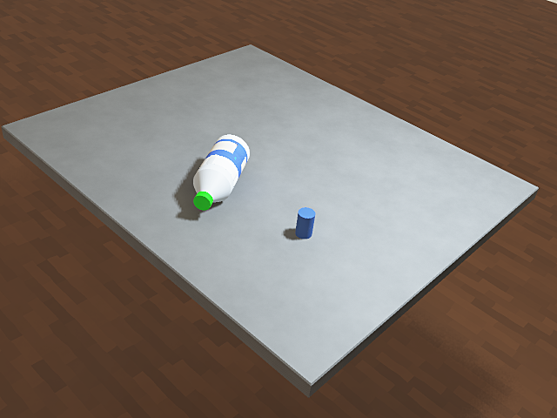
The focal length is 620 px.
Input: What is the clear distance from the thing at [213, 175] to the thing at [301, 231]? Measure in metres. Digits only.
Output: 0.127
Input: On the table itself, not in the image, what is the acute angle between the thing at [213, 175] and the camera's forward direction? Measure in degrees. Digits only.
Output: 10
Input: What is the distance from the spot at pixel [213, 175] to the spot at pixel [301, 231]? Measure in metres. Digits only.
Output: 0.175
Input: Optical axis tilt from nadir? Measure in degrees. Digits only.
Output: 52
